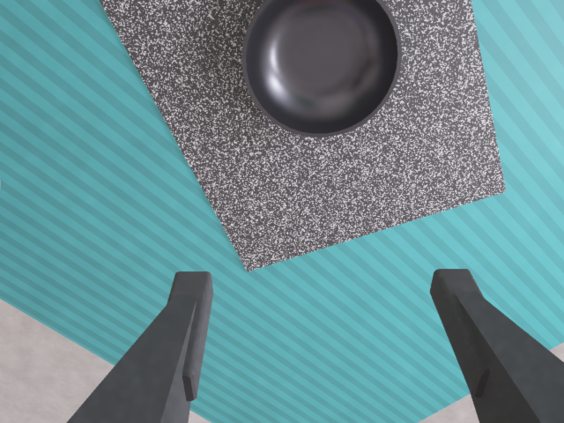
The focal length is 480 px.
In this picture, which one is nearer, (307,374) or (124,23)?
(124,23)

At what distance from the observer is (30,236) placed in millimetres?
461

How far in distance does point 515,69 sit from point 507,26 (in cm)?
3.4

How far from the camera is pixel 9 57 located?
0.374 meters

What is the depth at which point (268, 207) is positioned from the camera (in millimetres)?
438

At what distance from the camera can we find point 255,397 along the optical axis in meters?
0.577

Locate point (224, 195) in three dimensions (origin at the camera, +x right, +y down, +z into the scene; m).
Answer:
(-0.052, -0.015, 0.432)

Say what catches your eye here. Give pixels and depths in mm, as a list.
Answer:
- bowl [321, 63]: 366 mm

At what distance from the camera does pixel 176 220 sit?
44.9cm

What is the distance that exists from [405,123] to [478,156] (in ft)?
0.235

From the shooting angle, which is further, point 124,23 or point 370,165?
point 370,165

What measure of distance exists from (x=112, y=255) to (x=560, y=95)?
42.1 centimetres

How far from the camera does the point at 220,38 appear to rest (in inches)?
14.26

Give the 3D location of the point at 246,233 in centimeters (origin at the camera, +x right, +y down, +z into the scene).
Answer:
(-3.4, 2.1, 45.3)

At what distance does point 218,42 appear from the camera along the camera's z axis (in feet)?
1.194

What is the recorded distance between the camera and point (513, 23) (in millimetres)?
355

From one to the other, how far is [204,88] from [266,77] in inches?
2.10

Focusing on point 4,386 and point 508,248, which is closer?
point 508,248
